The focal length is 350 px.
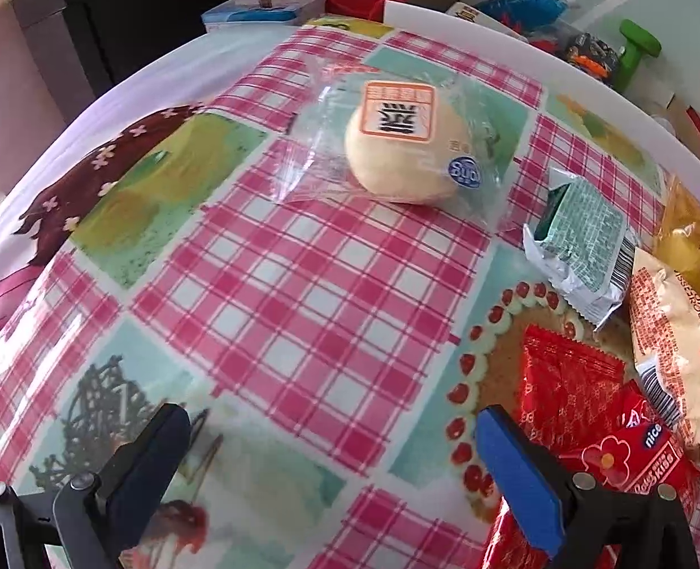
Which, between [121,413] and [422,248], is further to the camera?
[422,248]

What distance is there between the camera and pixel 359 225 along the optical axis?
0.155 meters

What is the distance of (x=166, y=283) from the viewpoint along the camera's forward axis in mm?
139

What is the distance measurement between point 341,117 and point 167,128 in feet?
0.422

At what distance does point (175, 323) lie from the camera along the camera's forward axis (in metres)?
0.130

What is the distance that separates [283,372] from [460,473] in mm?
75

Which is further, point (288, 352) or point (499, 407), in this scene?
point (288, 352)

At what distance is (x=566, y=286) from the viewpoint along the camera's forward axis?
133mm

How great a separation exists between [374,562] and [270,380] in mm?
77

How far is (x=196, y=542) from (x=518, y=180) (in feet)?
0.749

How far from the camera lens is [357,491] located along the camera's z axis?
0.103 m

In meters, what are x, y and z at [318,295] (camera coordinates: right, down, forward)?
(-0.012, 0.004, 0.137)

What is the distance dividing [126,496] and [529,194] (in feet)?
0.707

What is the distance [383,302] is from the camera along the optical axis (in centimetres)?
13.7

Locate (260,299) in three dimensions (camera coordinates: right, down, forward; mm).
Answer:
(-36, 6, 136)

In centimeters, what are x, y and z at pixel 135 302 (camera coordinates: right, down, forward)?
(-9.6, 0.6, 13.4)

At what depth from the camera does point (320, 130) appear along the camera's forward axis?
0.464 ft

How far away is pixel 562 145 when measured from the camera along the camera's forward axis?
0.187m

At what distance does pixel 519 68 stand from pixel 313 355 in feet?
1.016

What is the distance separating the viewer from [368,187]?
0.153 meters

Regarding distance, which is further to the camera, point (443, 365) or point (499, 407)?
point (443, 365)
